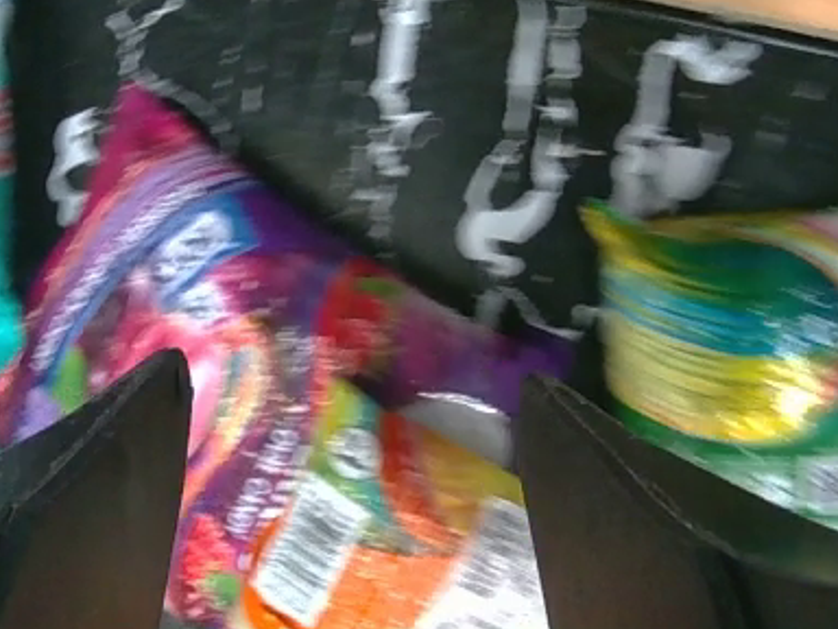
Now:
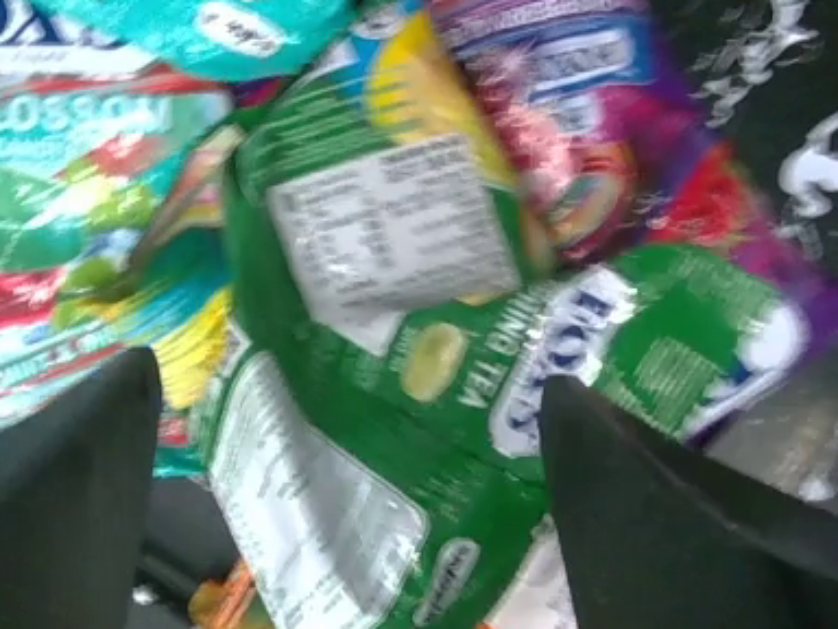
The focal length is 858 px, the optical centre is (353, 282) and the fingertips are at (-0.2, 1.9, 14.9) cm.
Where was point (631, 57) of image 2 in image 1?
[232, 228]
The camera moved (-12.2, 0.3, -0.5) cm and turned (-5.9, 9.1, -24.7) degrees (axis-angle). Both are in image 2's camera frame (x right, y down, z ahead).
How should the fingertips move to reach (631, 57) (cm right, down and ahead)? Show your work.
Same point in image 1: (232, 228)
Lens distortion: small
Corrected for the turn = (232, 228) rotated by (5.9, -9.1, 24.7) degrees = (145, 60)
Disparity in x = 145 - 631 = -486 px
Pixels from centre = 145 - 353 = -208 px
Depth = (focal length · move right - pixels from centre · move ahead) / disparity = (858 · (-12.2) - (-208) · (-0.5)) / (-486) = (-10467.6 - 104) / (-486) = -10571.6 / (-486) = 21.8 cm
Right of the camera = (x - centre x) · depth / focal length = (631 - 353) · 21.8 / 858 = 7.1 cm
Down from the camera = (y - centre y) · depth / focal length = (57 - 282) · 21.8 / 858 = -5.7 cm
From the fingertips = (right, down, depth) - fingertips = (7.1, -5.7, 21.8) - (-0.2, 1.9, 14.9) = (7.3, -7.6, 6.9) cm
Would closing now pinch that exact spot? no
